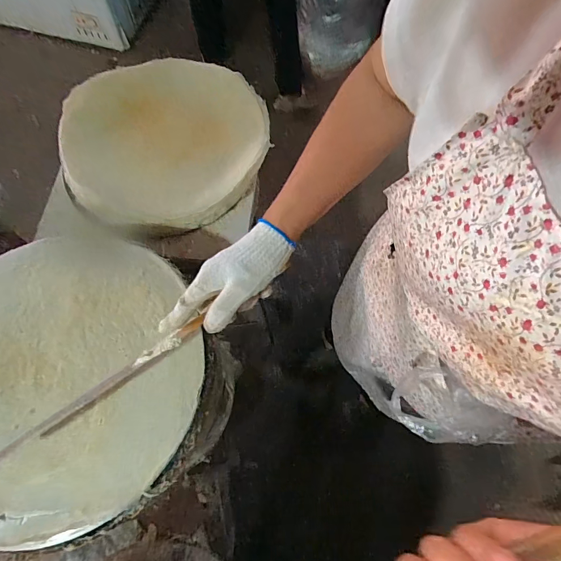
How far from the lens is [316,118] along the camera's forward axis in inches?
70.79

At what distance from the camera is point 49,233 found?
0.70 metres

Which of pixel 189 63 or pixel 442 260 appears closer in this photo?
pixel 442 260

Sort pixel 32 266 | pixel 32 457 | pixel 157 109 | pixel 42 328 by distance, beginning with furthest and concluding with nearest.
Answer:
1. pixel 157 109
2. pixel 32 266
3. pixel 42 328
4. pixel 32 457

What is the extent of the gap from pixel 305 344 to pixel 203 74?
899 mm

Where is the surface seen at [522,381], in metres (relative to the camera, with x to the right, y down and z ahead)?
(0.163, 0.068, 0.248)

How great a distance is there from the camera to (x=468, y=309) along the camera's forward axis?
0.814ft

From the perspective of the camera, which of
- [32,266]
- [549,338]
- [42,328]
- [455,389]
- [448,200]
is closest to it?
[549,338]

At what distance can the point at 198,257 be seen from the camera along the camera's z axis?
0.69 metres

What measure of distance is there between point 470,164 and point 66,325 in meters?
0.49

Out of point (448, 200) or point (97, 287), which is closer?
point (448, 200)

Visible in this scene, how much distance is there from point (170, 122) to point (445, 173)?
671 mm

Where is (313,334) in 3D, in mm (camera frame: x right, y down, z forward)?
(117, 194, 1324)

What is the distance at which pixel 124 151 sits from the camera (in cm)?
71.2

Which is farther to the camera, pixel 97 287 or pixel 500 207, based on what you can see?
pixel 97 287

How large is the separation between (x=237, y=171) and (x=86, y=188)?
0.27m

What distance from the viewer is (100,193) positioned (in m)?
0.67

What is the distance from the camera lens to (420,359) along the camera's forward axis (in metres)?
0.42

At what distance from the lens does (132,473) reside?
42.1 centimetres

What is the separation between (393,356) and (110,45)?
2442 millimetres

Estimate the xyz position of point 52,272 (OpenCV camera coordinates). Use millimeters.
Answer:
(-321, -11, 520)

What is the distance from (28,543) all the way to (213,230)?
50.7cm

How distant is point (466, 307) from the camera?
0.25 meters
